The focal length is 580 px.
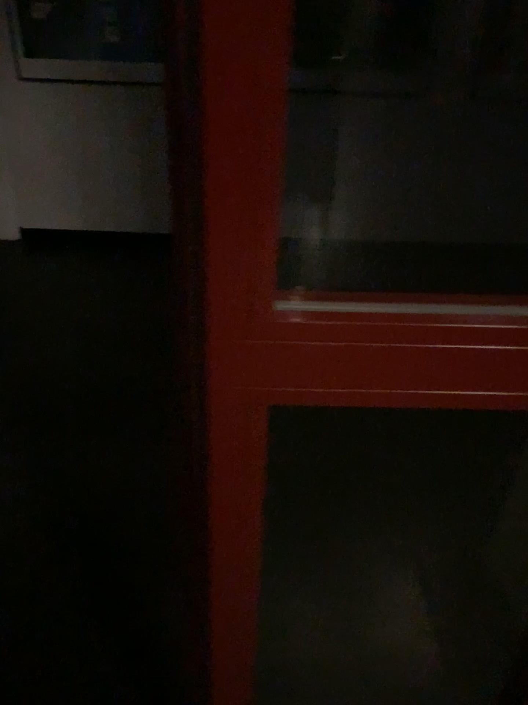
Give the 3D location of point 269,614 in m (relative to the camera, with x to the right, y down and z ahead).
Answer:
(0.02, 0.67, 1.46)

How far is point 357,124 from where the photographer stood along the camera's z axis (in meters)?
2.99

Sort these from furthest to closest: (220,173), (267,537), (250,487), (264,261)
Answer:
(267,537), (250,487), (264,261), (220,173)

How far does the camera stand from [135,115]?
2943 millimetres

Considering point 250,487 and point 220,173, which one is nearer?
point 220,173

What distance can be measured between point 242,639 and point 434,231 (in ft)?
9.59

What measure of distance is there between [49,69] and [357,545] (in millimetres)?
2582

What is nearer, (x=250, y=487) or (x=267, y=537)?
(x=250, y=487)

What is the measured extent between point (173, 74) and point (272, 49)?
106 mm

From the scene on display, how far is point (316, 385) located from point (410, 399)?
91 mm

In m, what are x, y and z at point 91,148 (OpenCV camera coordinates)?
(-0.89, -1.02, 3.04)

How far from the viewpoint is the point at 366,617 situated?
1.46m

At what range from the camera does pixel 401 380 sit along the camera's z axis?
53cm

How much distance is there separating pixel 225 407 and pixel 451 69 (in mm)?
2873

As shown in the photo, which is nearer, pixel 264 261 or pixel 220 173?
pixel 220 173

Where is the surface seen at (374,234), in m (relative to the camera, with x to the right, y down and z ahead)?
(0.63, -0.62, 3.29)

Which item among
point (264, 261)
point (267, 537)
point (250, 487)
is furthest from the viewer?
point (267, 537)

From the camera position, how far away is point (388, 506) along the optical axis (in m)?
1.77

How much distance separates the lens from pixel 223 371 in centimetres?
52

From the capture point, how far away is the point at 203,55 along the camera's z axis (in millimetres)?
391

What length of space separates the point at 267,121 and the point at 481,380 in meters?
0.30

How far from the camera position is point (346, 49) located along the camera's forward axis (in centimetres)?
280

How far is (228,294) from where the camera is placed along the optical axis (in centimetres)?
48
